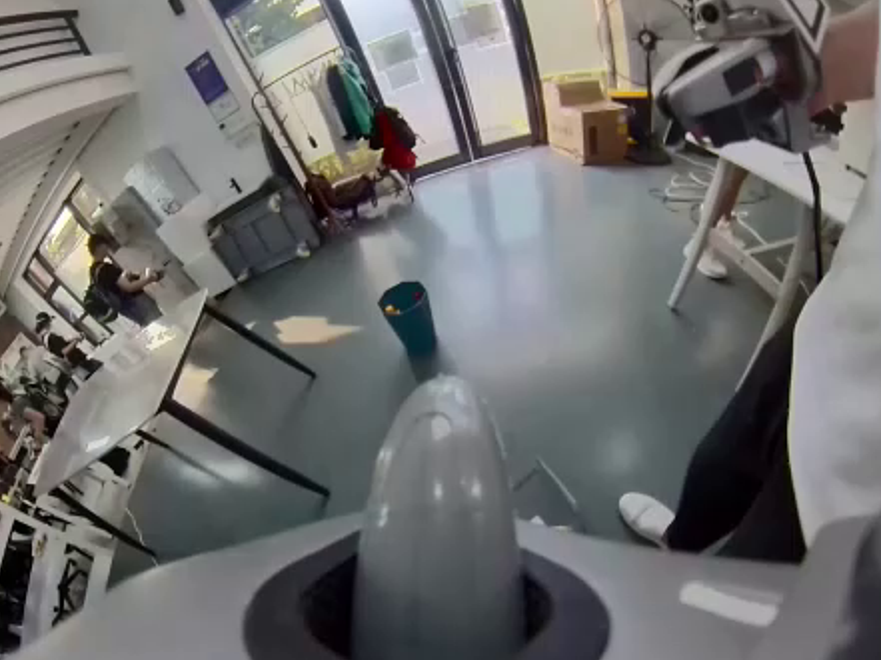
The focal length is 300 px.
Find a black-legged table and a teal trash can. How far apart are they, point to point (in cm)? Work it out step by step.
Black-legged table: at (142, 381), depth ≈ 69.4 cm
Teal trash can: at (406, 315), depth ≈ 117.2 cm
Gap in the image plane ≈ 78.2 cm
Depth gap = 117.2 - 69.4 = 47.8 cm
Total distance = √(gap in the image plane² + depth gap²) = √(78.2² + 47.8²) = 91.7 cm
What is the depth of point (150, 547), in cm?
115.4
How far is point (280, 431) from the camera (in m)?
1.363
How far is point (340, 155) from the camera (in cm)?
226.1
